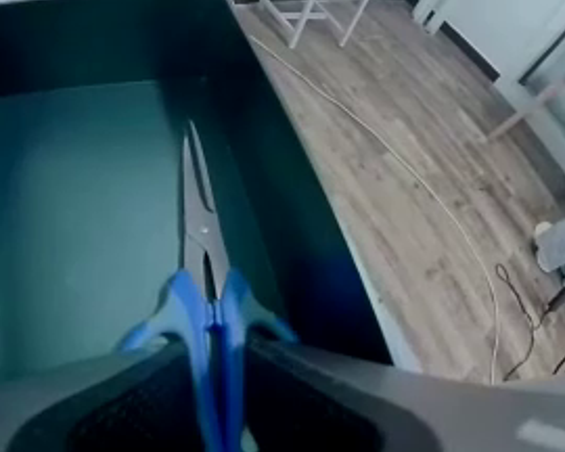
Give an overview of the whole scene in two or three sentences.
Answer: A gripper at the bottom of the view holds blue-handled scissors, with the blades pointing away over a dark green, box-like container. To the right is a wood-look floor with a long pale cable running across it and a dark cable near the right edge. White furniture legs are visible at the top.
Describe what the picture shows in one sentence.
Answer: A pair of scissors with blue handles is held by a gripper over a dark green container, with a wood-look floor beside it.
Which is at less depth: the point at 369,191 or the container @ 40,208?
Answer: the container @ 40,208
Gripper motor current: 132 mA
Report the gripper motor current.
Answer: 132 mA
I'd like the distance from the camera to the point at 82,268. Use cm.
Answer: 11.0cm
